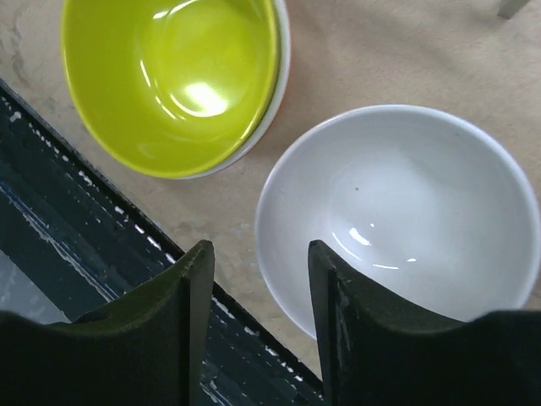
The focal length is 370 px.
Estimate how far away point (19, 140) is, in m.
0.280
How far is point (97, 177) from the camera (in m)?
0.268
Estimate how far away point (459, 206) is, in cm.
16.9
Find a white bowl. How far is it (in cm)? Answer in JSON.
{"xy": [396, 185], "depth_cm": 18.7}
